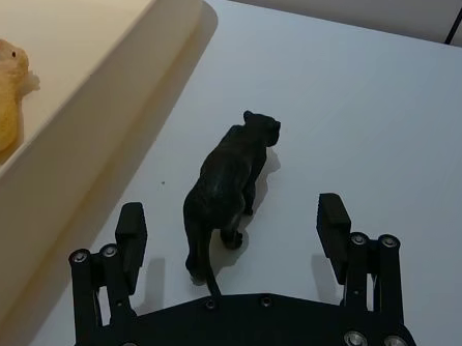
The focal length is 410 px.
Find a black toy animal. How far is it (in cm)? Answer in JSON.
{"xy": [221, 196], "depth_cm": 17.0}
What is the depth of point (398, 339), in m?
0.10
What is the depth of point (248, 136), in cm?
20.1
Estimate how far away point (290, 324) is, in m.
0.11
